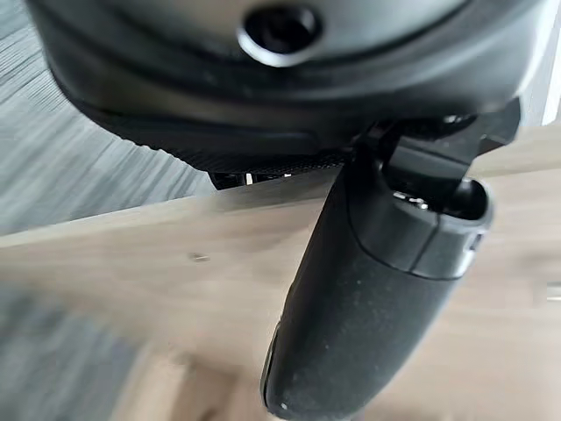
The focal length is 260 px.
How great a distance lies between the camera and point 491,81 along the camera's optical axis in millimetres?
41

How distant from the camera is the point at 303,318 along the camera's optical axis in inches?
2.69

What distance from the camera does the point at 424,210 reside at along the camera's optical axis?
51mm

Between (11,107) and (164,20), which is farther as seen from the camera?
(11,107)

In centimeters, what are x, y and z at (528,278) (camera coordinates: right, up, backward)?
(10.7, -2.6, -12.0)

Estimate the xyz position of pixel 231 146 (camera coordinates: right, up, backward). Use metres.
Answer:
(-0.014, 0.017, -0.062)

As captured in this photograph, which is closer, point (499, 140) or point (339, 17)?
point (339, 17)

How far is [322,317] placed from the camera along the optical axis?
6.5cm

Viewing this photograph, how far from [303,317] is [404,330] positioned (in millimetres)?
24

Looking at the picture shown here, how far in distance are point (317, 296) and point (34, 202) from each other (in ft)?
2.58

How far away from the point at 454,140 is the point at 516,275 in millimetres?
102

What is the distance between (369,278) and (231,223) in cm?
8.2

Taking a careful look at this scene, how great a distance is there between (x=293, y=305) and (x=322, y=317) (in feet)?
0.04

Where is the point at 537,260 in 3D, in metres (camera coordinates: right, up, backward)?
(0.103, -0.017, -0.112)

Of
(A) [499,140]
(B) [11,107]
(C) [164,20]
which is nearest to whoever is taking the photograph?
(C) [164,20]

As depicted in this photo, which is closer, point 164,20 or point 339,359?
point 164,20

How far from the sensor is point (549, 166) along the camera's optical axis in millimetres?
93

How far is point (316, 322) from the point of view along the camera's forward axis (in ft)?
0.22

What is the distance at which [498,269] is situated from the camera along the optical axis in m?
0.12

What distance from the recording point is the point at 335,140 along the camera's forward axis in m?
0.06

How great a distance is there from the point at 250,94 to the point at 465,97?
3.6 centimetres

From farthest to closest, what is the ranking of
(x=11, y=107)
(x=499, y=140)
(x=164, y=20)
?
1. (x=11, y=107)
2. (x=499, y=140)
3. (x=164, y=20)

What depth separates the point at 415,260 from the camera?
0.05 m
